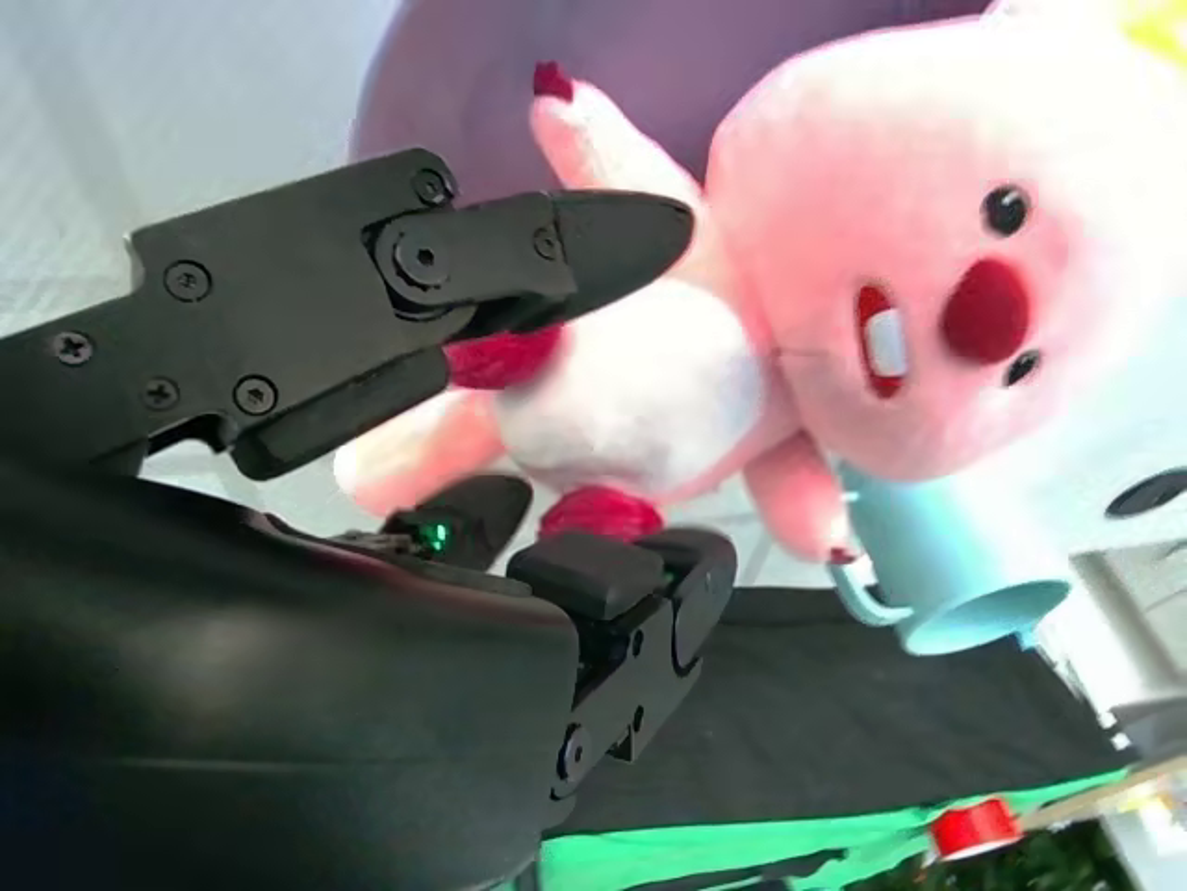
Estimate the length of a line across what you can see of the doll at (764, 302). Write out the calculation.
Real span ≈ 12.4 cm
Edges: (738, 102), (797, 553)
Span in the image = sqrt((797 - 738)^2 + (553 - 102)^2) = 455 px
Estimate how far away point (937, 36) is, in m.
0.155
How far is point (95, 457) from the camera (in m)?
0.064
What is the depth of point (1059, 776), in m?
0.852
